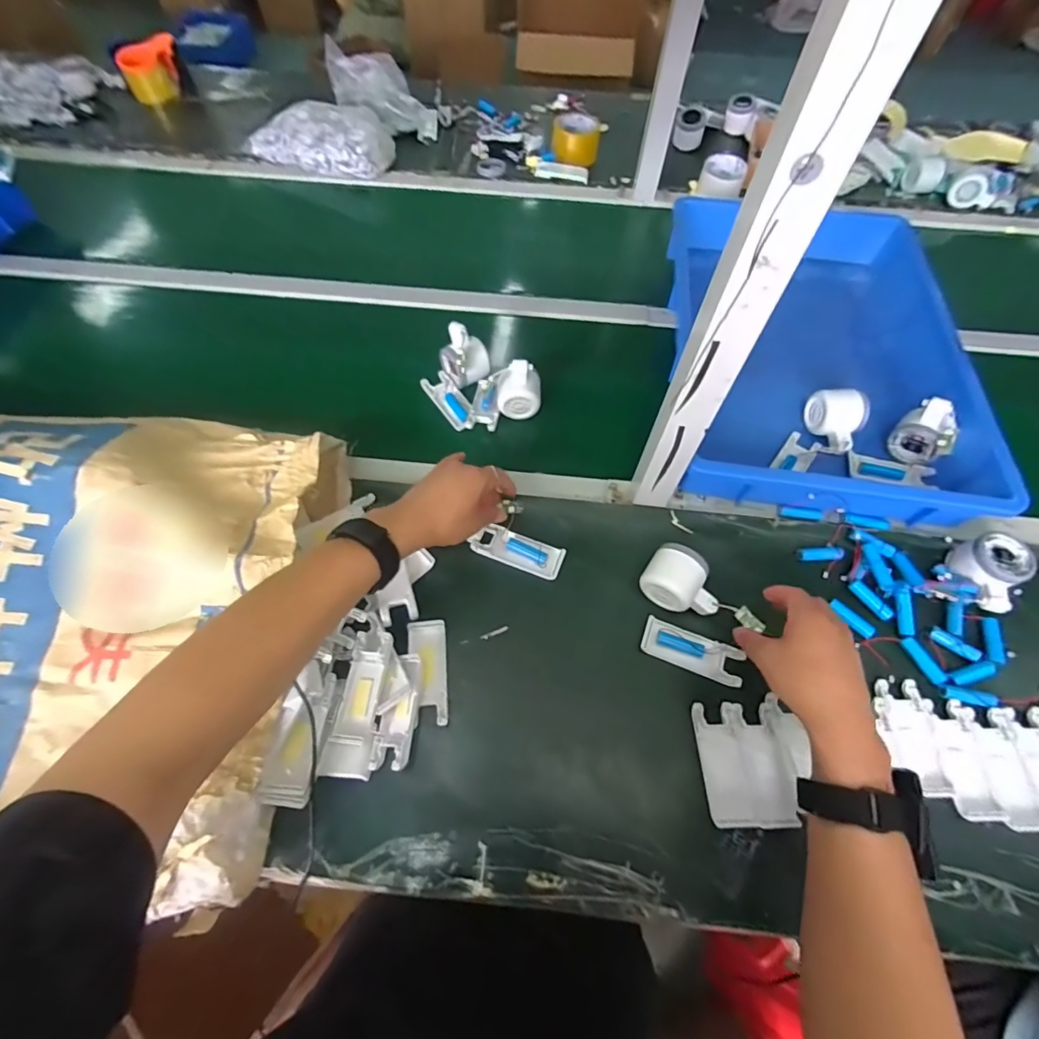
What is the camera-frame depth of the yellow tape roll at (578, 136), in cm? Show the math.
Opposite edges: (575, 111), (575, 166)
Real size across the line of sight ≈ 11.6 cm
Apparent size = 166 − 111 = 55 px
Focal length ≈ 490 px
Distance from the camera = focal length × real size ÷ apparent size = 490 × 11.6 ÷ 55 = 103.3 cm
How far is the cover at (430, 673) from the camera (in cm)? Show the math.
Opposite edges: (436, 619), (438, 726)
Real size across the line of sight ≈ 10.8 cm
Apparent size = √((438 − 436)² + (726 − 619)²) = 107 px
Distance from the camera = focal length × real size ÷ apparent size = 490 × 10.8 ÷ 107 = 49.5 cm
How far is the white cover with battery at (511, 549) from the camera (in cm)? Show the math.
Opposite edges: (471, 537), (559, 571)
Real size across the line of sight ≈ 10.8 cm
Apparent size = √((559 − 471)² + (571 − 537)²) = 94 px
Distance from the camera = focal length × real size ÷ apparent size = 490 × 10.8 ÷ 94 = 56.3 cm
